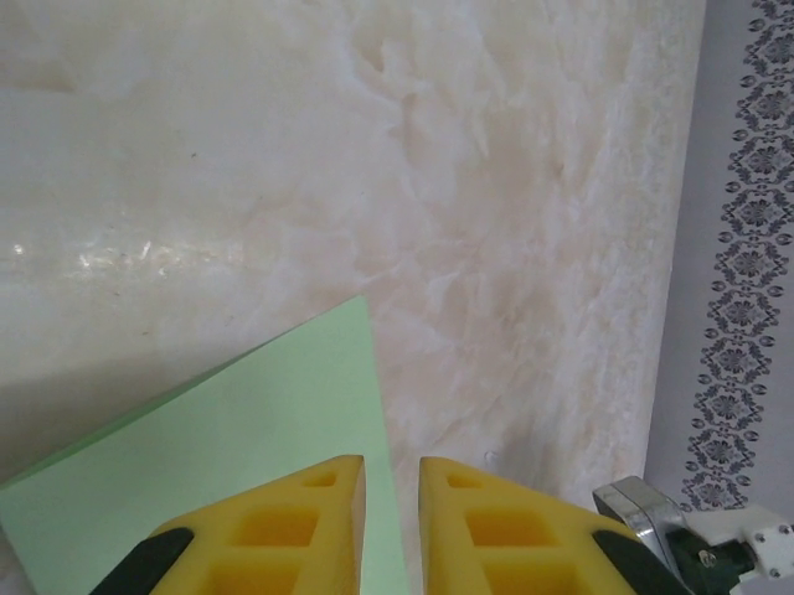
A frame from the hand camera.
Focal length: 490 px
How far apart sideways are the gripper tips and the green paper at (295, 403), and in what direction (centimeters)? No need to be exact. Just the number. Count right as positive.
-3
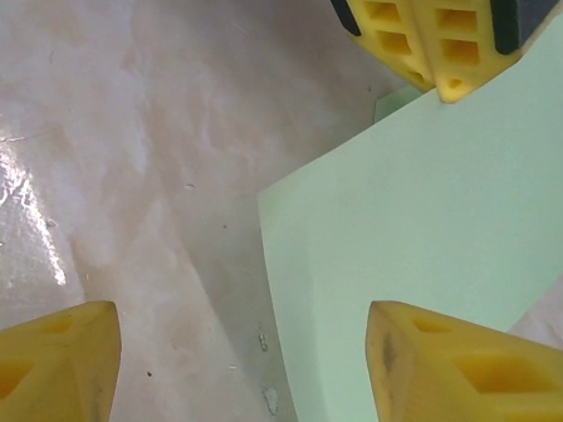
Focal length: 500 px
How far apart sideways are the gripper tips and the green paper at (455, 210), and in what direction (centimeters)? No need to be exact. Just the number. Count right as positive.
7
